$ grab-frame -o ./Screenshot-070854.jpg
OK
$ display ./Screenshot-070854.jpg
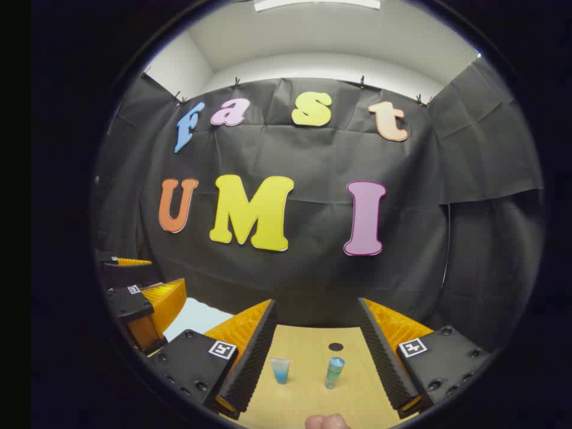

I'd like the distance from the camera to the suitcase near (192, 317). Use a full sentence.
The range from the camera to the suitcase near (192, 317) is 69.3 cm.
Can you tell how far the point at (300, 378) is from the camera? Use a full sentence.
Relative to the camera, the point at (300, 378) sits at a depth of 37.9 cm.
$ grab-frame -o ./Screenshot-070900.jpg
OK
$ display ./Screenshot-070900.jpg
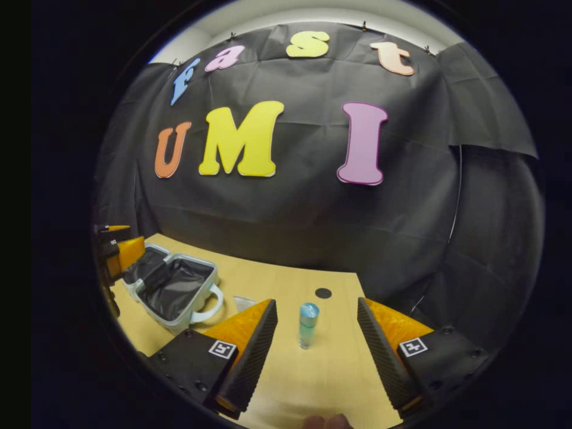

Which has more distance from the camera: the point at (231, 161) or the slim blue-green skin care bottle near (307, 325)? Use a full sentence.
Of the slim blue-green skin care bottle near (307, 325) and the point at (231, 161), the one sitting further away is the point at (231, 161).
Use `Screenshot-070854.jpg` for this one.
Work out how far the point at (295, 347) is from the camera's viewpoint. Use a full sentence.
The point at (295, 347) lies at roughly 57.2 cm from the camera.
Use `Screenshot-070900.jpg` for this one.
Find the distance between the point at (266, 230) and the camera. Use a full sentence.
The range from the camera to the point at (266, 230) is 75.8 cm.
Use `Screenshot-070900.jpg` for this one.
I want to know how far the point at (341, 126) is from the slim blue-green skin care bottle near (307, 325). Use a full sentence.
The vector from the point at (341, 126) to the slim blue-green skin care bottle near (307, 325) has a length of 68.2 cm.
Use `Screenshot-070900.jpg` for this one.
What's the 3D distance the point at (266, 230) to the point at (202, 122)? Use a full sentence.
The point at (266, 230) and the point at (202, 122) sit about 60.4 cm from each other.
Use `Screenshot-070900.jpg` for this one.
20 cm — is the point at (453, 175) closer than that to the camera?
No
